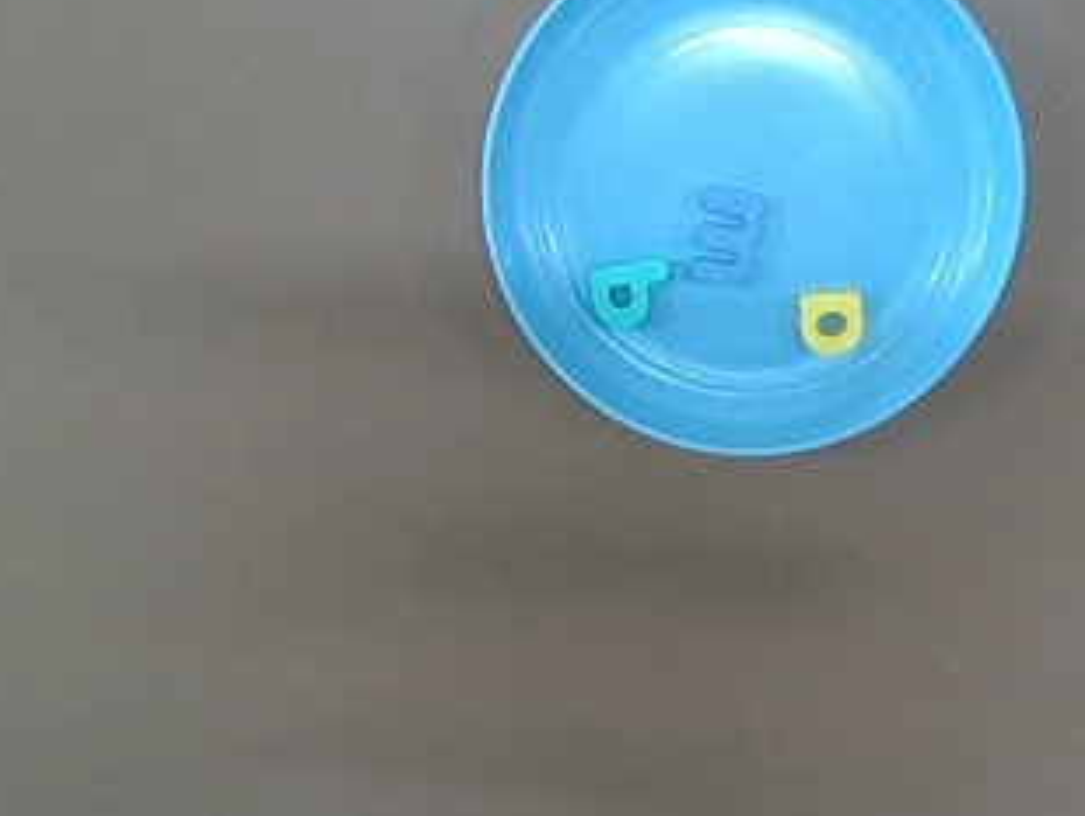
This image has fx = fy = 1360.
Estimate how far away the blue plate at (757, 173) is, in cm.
49.5
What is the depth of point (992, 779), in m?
0.592
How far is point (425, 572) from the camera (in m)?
0.568
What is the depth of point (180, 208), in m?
0.525
